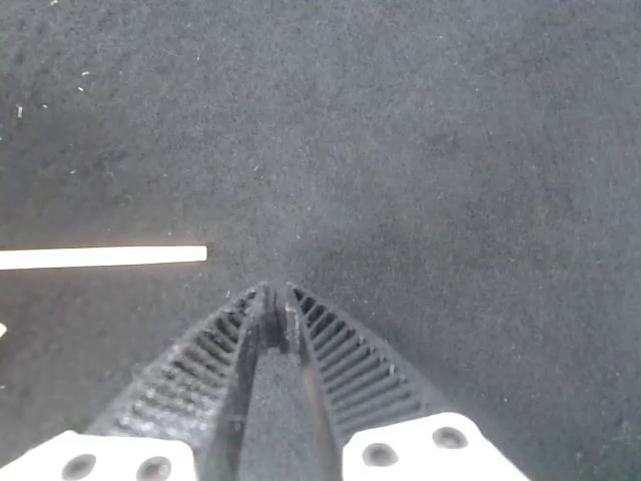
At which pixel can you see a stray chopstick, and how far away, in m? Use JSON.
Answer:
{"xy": [101, 257], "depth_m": 0.151}

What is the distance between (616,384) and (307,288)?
0.103m

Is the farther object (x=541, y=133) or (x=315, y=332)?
(x=541, y=133)

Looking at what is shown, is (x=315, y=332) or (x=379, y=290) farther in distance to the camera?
(x=379, y=290)

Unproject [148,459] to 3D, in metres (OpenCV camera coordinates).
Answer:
(-0.026, 0.036, 0.072)

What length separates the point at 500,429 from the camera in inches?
5.63

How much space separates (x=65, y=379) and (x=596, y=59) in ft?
0.678

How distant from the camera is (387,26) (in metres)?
0.159

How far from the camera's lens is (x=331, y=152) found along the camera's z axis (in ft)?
0.505

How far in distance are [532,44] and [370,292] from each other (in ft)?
0.335

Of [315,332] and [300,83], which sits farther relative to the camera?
[300,83]

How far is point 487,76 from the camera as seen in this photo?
0.513 ft

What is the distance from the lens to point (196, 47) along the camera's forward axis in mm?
159

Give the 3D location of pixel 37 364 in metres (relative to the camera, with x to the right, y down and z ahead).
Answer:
(-0.089, 0.042, 0.147)

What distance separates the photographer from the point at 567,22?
0.158 metres

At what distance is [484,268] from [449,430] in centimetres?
8.0

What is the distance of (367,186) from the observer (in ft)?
0.500

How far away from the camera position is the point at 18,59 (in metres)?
0.160
